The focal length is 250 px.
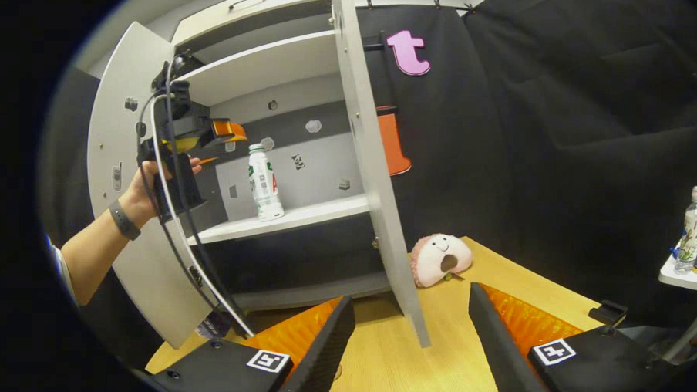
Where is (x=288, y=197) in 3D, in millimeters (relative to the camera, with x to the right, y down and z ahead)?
(-200, 8, 805)

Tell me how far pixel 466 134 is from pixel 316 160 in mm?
623

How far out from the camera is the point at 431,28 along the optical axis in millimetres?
875

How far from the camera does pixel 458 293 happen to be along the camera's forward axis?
1.963ft

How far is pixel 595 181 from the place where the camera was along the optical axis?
505mm

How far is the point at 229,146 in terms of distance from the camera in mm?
784

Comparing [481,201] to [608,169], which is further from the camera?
[481,201]

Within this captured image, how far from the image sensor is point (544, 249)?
2.537 ft

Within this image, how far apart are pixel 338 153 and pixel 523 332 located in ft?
2.451

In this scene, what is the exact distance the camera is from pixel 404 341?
0.469 meters

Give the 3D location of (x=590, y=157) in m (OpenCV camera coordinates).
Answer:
(0.784, -0.145, 0.506)

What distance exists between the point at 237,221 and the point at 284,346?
2.690 feet

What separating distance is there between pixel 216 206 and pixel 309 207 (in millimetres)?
340

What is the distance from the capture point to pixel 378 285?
530mm

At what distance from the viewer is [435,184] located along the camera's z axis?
0.946 meters

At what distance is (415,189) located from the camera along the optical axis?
0.953m

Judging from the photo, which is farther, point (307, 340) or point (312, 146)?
point (312, 146)

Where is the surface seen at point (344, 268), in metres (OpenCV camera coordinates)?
(-0.019, 0.234, 0.676)

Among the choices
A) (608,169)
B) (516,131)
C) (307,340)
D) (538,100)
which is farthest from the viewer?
(516,131)

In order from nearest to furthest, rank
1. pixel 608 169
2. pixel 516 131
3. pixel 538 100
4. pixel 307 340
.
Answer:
pixel 307 340 → pixel 608 169 → pixel 538 100 → pixel 516 131

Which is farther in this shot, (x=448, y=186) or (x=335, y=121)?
(x=448, y=186)

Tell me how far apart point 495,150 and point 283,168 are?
0.852 metres

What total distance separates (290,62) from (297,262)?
69.4 centimetres
